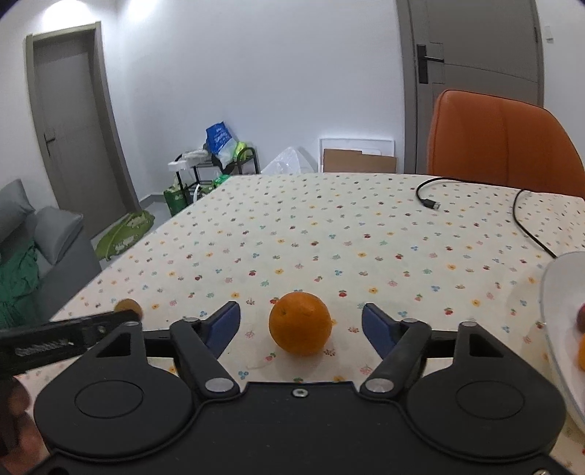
Q1. Looking at this photo, is the spot at (261, 73) or the spot at (80, 263) farther from where the picture was taken? Tell me briefly.
A1. the spot at (261, 73)

Q2. How far is the spot at (317, 141) from me, looking through this camera? Round it. Tell me briefly.
A2. The camera is 5ft from the spot at (317, 141).

Q3. Estimate depth: the spot at (172, 215). Round it. Tell me briefly.
A3. It's roughly 7ft from the lens.

Q4. Along the viewing direction, how far away is the spot at (222, 33)? Round it. Tell me briefly.
A4. The camera is 4ft from the spot at (222, 33).

